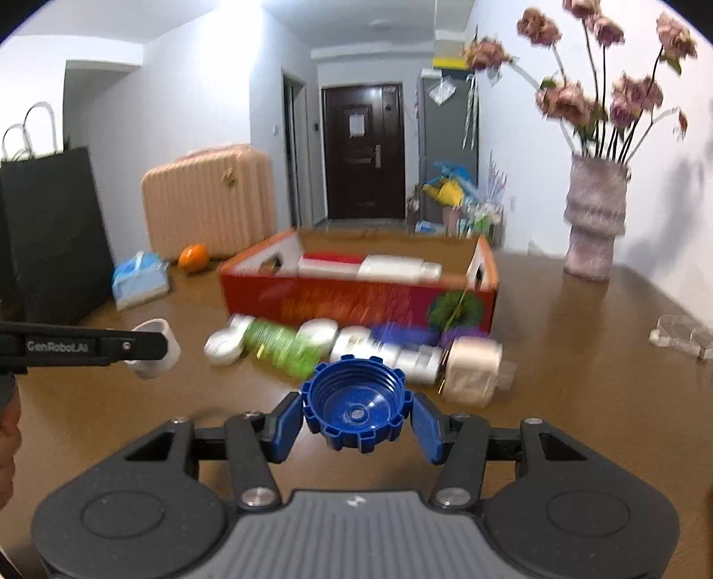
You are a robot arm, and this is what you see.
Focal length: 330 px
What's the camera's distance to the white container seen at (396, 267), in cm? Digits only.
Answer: 46.3
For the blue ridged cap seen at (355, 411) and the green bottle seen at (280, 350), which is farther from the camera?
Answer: green bottle
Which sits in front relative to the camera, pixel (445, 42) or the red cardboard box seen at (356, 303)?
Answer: red cardboard box seen at (356, 303)
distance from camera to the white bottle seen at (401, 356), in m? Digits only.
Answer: 0.289
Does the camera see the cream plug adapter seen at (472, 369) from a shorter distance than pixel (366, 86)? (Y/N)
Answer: Y
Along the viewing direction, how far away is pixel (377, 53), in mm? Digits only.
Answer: 3459
